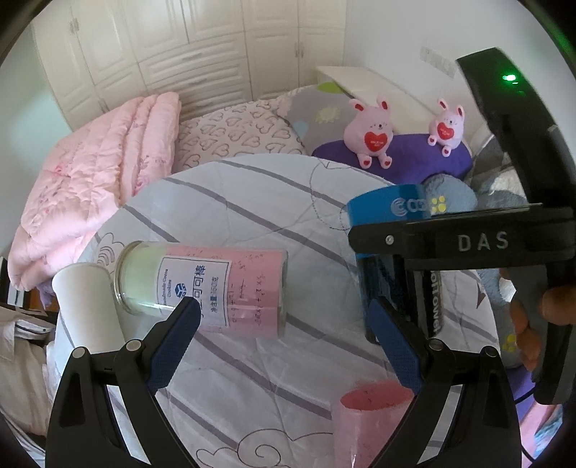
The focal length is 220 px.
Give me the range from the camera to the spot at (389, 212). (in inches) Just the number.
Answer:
5.1
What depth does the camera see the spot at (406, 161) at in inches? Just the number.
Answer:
19.2
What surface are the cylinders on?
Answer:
A grey striped tabletop
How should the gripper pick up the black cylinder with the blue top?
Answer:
Grip its sides gently and lift straight up
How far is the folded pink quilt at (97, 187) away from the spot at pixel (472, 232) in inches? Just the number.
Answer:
33.2
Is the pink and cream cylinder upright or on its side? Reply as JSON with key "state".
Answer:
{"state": "on its side"}
